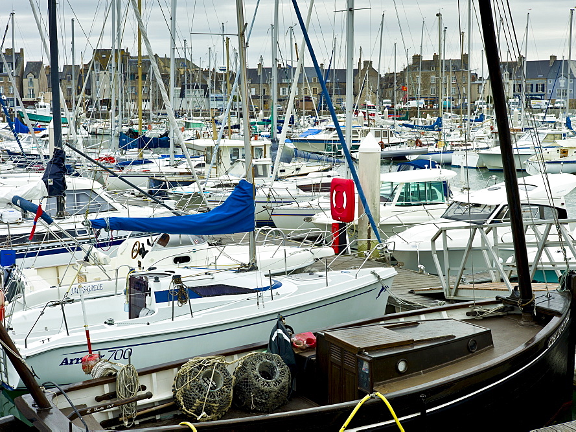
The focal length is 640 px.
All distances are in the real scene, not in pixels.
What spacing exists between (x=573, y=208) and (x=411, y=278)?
53.8 feet

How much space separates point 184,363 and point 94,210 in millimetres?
10468

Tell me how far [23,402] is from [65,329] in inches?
148

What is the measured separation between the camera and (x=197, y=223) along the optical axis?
10235 millimetres

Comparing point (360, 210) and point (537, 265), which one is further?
point (360, 210)

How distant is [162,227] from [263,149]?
1497 centimetres

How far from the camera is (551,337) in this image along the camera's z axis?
7713mm

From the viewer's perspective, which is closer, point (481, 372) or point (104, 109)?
point (481, 372)

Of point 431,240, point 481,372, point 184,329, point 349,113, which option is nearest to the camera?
point 481,372

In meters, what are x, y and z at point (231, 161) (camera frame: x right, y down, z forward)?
(-2.18, -2.10, 24.86)

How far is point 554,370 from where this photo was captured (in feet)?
26.5

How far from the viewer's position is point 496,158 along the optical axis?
39712mm

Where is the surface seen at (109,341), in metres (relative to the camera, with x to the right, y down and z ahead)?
(-2.51, 1.76, 9.03)

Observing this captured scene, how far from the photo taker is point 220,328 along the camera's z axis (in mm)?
9579

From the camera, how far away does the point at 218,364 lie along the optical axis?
6.80 metres

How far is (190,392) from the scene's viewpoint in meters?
6.59

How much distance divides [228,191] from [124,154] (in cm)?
1148

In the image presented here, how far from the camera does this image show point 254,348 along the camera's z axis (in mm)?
7867

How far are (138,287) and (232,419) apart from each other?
201 inches

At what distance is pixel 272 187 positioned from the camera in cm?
2094

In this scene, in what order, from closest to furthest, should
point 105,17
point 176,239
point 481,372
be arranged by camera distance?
point 481,372
point 176,239
point 105,17

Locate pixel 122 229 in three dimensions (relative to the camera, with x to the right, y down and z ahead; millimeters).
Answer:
(-2665, 219, 10376)

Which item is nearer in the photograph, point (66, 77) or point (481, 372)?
point (481, 372)
